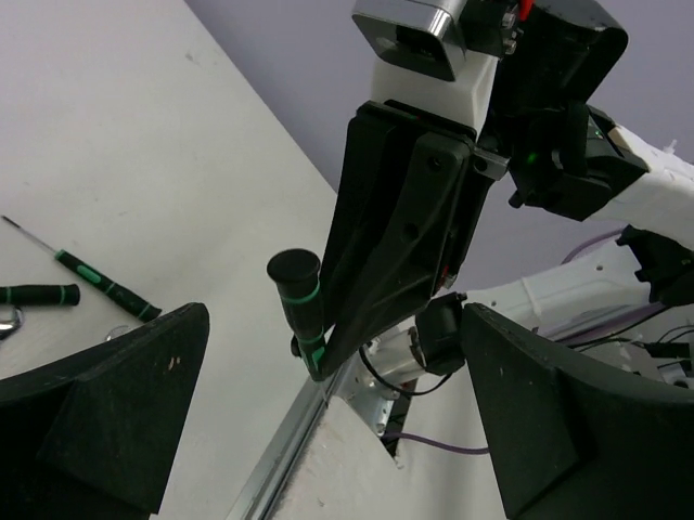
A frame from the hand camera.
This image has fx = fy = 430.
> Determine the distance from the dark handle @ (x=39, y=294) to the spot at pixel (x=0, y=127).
Looks like 17 centimetres.
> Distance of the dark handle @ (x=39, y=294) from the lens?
Maybe 32 centimetres.
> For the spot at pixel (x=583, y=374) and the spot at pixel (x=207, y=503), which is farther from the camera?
the spot at pixel (x=207, y=503)
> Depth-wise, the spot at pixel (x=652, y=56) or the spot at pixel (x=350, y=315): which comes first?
The nearer one is the spot at pixel (x=350, y=315).
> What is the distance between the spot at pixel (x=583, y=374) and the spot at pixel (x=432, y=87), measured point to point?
Roughly 14 centimetres in a straight line.
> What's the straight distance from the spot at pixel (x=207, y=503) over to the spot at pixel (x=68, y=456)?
Roughly 33 centimetres in a straight line.
